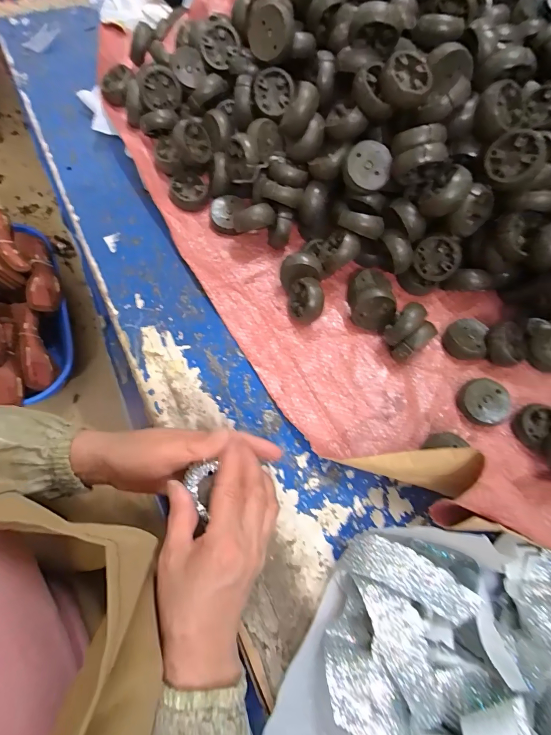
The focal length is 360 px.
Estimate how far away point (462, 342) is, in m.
0.422
